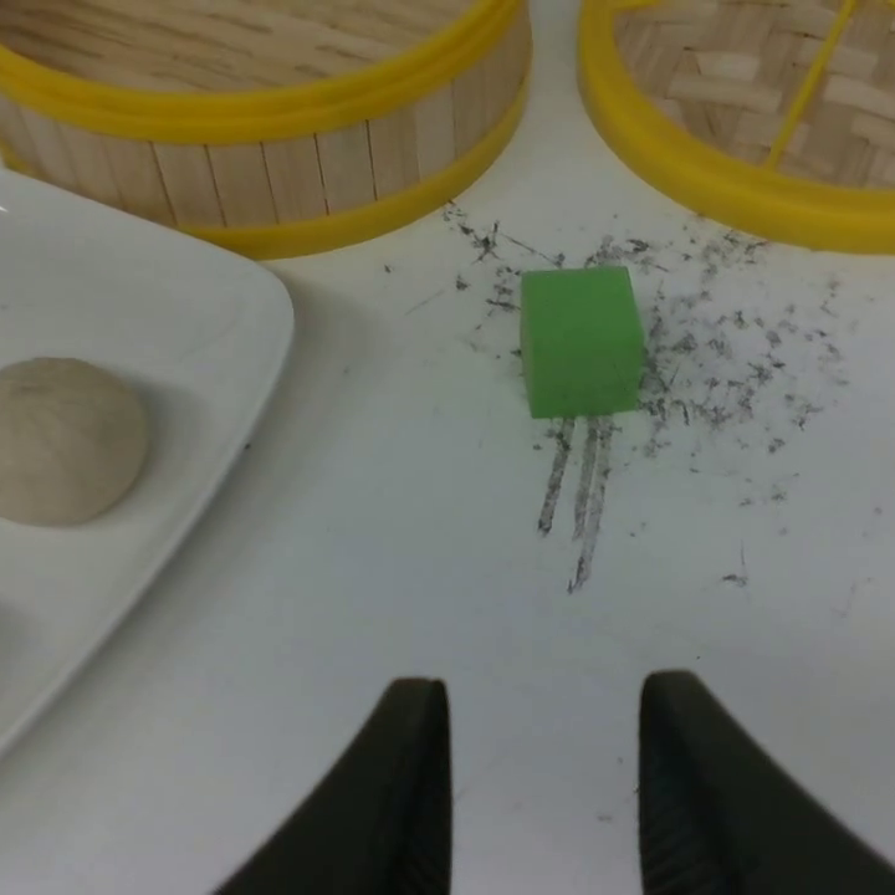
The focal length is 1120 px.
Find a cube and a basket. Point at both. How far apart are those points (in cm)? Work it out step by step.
Cube: pixel (579, 308), depth ≈ 34.9 cm
Basket: pixel (276, 122), depth ≈ 36.6 cm
Offset in the image plane ≈ 11.5 cm
Depth offset = 36.6 − 34.9 = 1.7 cm
Total distance = √(offset in the image plane² + depth offset²) = √(11.5² + 1.7²) = 11.6 cm
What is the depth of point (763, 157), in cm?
41.3
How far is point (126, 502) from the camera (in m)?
0.34
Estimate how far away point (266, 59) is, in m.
0.44
